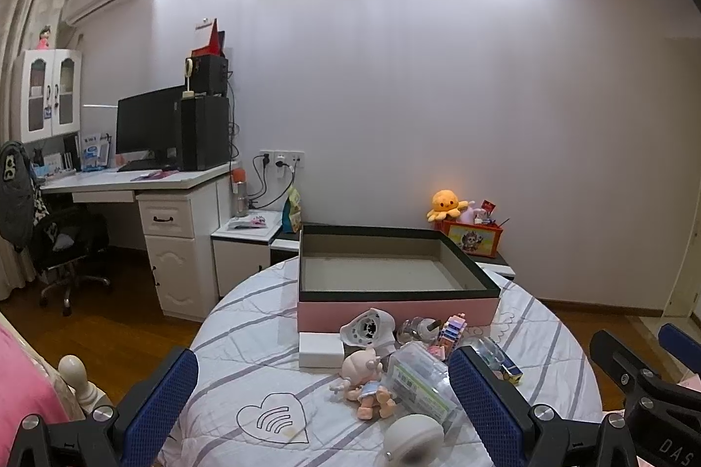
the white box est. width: 4.9 centimeters
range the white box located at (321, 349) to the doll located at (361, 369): 5.5 centimeters
